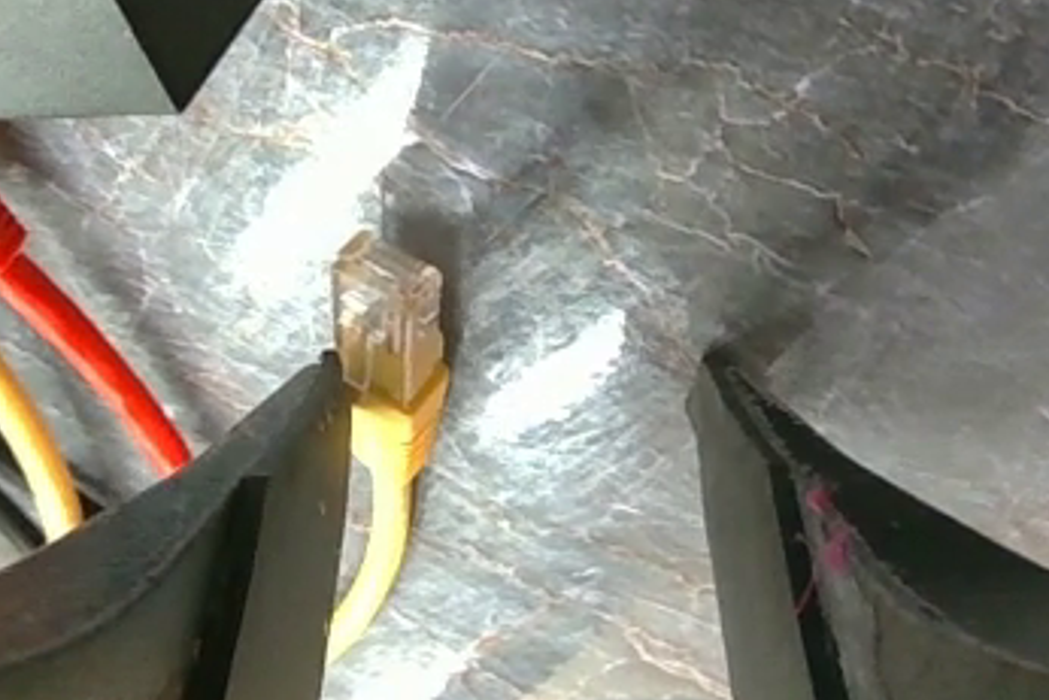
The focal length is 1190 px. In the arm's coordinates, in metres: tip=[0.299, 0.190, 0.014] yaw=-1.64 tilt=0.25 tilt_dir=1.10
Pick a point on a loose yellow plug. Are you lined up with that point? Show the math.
Loose yellow plug: at (383, 322)
Going straight down, the gripper lands at: (537, 351)
Error right in the picture ≈ -0.019 m
Error up in the picture ≈ 0.008 m
Picture right, in the arm's axes = (cos(yaw), sin(yaw)) = (cos(-1.64), sin(-1.64)) = (-0.069, -0.998)
Picture up, in the arm's axes = (-sin(yaw), cos(yaw)) = (0.998, -0.069)
Move = error right · picture right + error up · picture up = -0.019 · (-0.069, -0.998) + 0.008 · (0.998, -0.069) = (0.009, 0.018) m
Goal = tip + move = (0.299, 0.190) + (0.009, 0.018) = (0.308, 0.208) m
Distance to move = √(0.009² + 0.018²) = 0.02012 m
Lined up (within 0.02 m)? 0.02012 ≥ 0.02, so no
